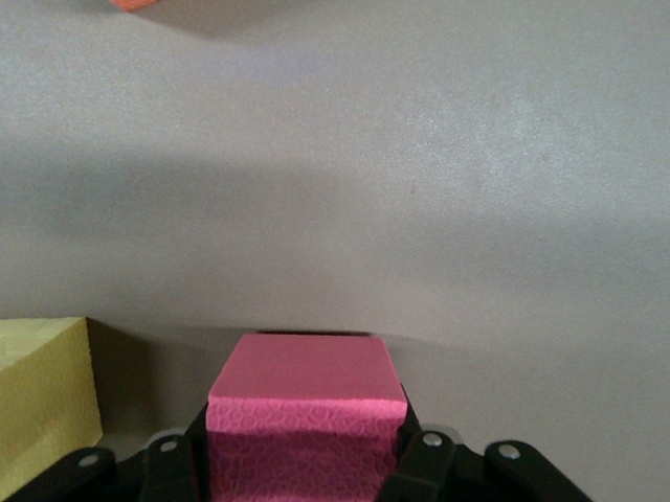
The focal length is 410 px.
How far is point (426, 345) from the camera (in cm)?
18.8
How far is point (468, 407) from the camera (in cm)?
19.5
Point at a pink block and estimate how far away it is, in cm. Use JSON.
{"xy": [308, 408], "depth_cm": 11.9}
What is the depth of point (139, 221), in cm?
17.1
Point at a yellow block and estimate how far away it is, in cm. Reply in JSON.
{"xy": [49, 415], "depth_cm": 15.2}
